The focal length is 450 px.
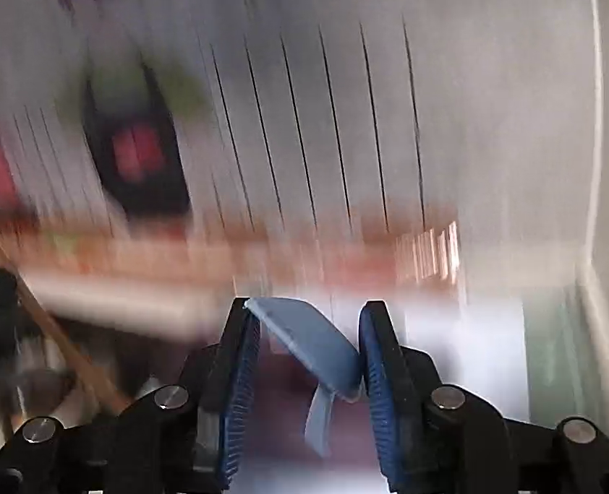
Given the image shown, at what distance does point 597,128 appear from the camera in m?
0.35

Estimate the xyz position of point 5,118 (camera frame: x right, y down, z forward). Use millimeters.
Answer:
(-502, -200, 599)

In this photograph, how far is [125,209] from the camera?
599 mm

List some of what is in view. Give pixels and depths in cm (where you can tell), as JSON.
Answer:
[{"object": "wooden spoon", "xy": [37, 308]}, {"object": "blue spoon", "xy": [312, 344], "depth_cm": 11.0}]

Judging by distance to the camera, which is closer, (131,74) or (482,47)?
(482,47)

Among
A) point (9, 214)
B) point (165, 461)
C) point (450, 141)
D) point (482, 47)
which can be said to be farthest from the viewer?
point (9, 214)

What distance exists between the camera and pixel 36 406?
0.40 metres

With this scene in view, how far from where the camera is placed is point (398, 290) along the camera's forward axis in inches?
19.94

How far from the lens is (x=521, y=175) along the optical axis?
401 millimetres

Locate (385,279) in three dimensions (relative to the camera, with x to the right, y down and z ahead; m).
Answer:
(0.092, 0.039, 0.507)

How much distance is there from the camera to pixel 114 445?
67 millimetres

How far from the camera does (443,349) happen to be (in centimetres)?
43.8

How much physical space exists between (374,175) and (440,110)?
0.322 feet

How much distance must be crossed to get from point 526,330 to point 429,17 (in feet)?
1.09

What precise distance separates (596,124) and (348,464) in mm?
374

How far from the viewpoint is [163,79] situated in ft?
1.54

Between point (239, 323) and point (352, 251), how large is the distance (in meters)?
0.41

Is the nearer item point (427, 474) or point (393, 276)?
point (427, 474)
